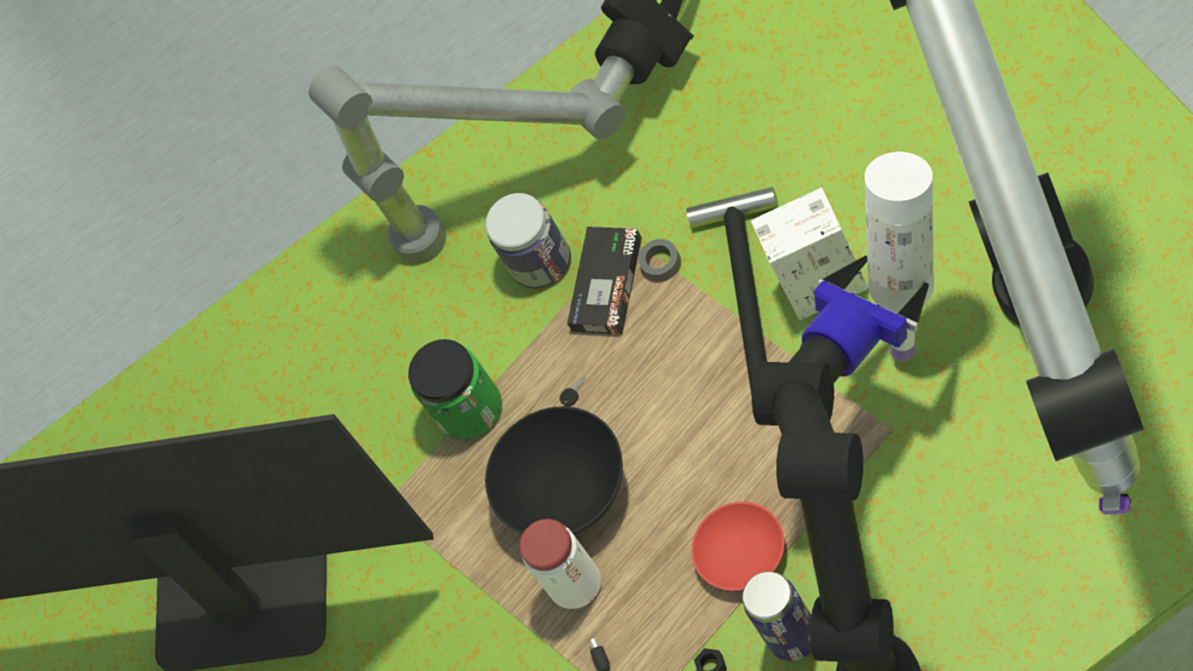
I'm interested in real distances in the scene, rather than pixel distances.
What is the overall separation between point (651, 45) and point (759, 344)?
404 millimetres

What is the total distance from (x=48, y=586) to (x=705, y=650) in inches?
31.71

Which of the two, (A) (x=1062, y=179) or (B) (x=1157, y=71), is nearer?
(A) (x=1062, y=179)

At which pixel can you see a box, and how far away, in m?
[805, 249], 4.096 m

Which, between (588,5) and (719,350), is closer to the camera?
(719,350)

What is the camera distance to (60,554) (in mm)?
4129

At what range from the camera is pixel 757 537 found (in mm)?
4115

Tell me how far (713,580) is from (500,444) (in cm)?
31.7

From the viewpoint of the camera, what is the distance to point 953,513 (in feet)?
13.339

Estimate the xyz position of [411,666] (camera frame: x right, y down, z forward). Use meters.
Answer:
(-0.222, 0.396, 4.174)

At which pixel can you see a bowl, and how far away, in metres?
(555, 470), 4.229 metres

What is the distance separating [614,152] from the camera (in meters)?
4.407

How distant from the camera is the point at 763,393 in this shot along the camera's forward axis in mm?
3899

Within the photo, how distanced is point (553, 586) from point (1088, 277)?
72.8 cm

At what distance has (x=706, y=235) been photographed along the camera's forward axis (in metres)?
4.318

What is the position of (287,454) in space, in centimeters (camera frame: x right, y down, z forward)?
(-34.5, 13.3, 389.4)

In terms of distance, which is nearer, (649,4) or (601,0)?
(649,4)

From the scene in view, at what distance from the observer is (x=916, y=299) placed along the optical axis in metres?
4.000

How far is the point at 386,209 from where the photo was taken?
4316mm
